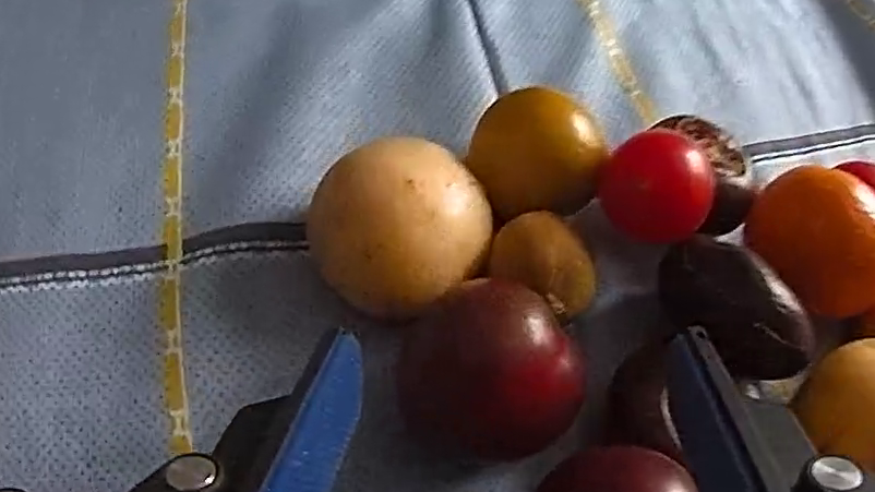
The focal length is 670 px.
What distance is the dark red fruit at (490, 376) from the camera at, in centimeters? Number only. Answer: 13
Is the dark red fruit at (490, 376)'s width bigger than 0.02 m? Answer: Yep.
